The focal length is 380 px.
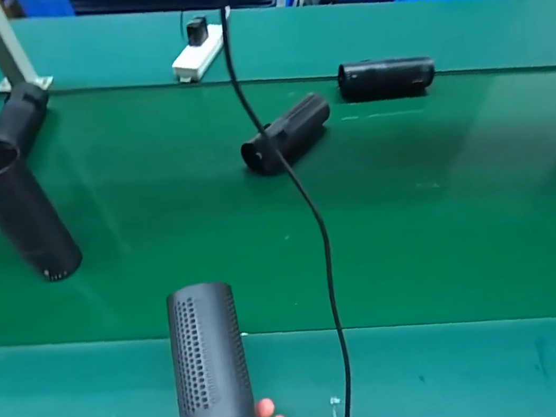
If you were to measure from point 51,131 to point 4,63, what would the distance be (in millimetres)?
140

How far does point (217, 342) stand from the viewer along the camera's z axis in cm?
27.9

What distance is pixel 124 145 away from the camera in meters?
0.804

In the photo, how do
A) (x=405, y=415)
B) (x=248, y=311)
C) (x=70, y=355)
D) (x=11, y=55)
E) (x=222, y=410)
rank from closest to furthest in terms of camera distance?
(x=222, y=410), (x=405, y=415), (x=70, y=355), (x=11, y=55), (x=248, y=311)

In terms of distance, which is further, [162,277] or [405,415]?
[162,277]

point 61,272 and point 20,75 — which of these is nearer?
point 61,272

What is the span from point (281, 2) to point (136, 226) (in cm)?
179.1

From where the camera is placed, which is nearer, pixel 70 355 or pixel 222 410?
pixel 222 410

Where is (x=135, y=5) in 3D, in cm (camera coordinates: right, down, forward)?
(-42.4, -60.2, 112.6)

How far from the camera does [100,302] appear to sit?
71.1 centimetres

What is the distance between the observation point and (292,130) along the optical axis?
1.927 ft

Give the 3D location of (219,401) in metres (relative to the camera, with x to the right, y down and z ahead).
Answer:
(-0.040, 0.131, 0.261)

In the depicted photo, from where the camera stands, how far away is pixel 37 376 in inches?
16.31

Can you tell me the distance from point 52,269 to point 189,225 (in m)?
0.419

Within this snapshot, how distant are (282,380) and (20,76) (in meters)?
0.720

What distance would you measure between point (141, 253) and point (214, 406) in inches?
24.10

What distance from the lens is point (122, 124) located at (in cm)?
79.6

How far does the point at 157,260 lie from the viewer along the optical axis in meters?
0.826

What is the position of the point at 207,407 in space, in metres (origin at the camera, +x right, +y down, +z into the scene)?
(-0.047, 0.134, 0.257)

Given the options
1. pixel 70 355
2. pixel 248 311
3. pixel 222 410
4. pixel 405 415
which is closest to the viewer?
pixel 222 410

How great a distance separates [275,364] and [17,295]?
0.451 meters

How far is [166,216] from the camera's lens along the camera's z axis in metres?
0.850

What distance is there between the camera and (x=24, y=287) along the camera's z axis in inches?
23.62
